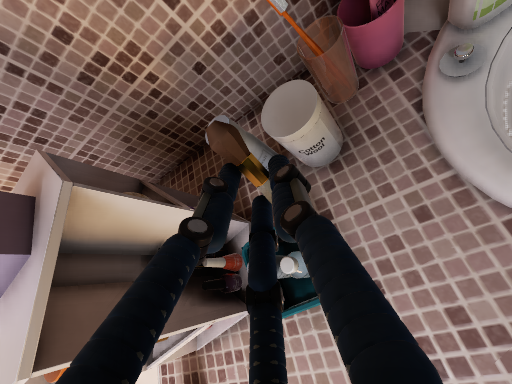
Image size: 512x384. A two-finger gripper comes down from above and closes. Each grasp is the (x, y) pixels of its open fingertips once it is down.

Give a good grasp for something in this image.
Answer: [[273, 142], [323, 95]]

